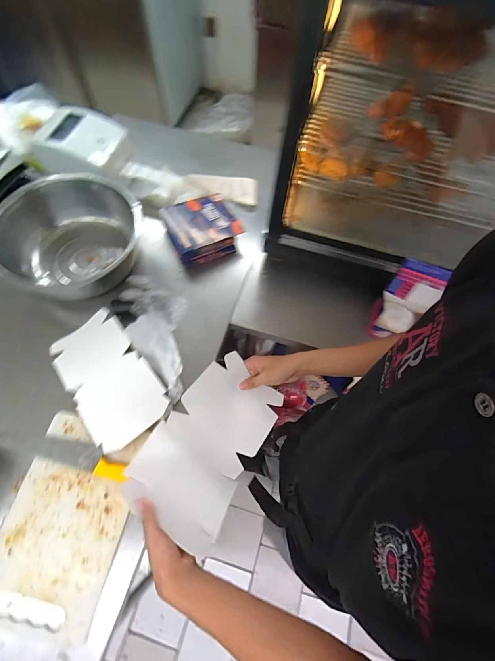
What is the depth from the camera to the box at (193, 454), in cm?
55.4
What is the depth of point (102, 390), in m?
0.710
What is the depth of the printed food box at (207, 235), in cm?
91.8
